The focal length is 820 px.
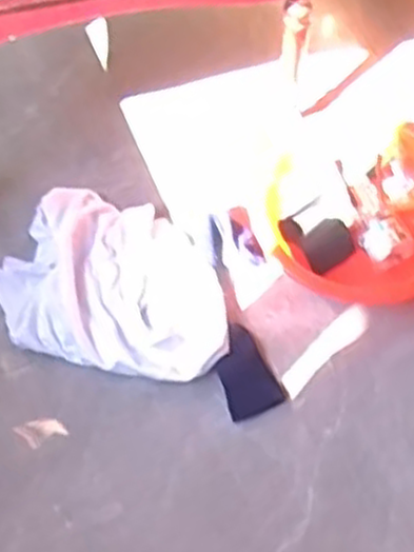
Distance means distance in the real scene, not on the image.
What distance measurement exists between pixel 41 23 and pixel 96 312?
45.8cm

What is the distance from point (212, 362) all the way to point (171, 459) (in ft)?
0.531

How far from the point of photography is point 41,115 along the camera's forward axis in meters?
1.584

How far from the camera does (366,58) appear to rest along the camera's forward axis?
163.8cm

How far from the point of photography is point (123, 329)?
52.71 inches

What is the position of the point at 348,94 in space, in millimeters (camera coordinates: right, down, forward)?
(282, -363, 1596)

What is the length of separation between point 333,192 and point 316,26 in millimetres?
627

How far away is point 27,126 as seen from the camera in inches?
62.19

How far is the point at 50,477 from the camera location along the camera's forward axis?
1.289 meters

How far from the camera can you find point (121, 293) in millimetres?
1375

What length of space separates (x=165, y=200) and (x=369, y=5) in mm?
700

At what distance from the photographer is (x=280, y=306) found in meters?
1.396

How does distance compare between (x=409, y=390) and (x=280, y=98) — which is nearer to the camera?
(x=409, y=390)

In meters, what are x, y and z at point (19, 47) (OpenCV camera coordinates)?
(-0.338, -0.416, 1.510)

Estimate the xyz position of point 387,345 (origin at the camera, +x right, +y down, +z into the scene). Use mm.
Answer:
(305, 116, 1368)

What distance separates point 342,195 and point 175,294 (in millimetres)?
340

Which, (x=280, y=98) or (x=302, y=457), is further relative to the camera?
(x=280, y=98)

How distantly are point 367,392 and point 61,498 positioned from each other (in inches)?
19.71

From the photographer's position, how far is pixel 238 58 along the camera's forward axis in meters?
1.589

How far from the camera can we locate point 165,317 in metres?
1.362
